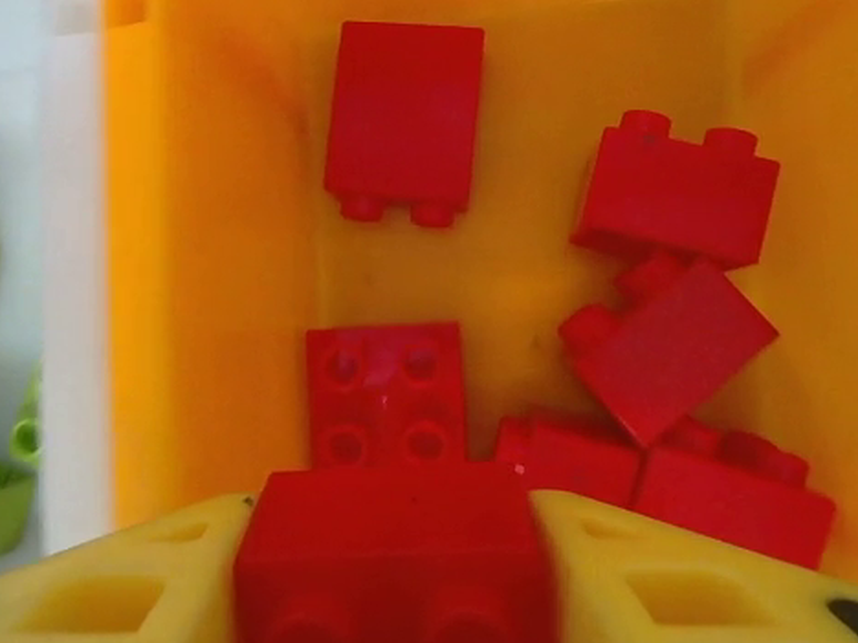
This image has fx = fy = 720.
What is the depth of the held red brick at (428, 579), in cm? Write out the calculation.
Physical span ≈ 3.1 cm
Edge pixels: (235, 579), (554, 579)
Span in pixels = 554 - 235 = 319 px
Distance = focal length * physical span / span in pixels = 720 * 3.1 / 319 = 7.0 cm
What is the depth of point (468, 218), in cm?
16.7
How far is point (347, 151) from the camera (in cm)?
15.4
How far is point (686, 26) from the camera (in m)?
0.160
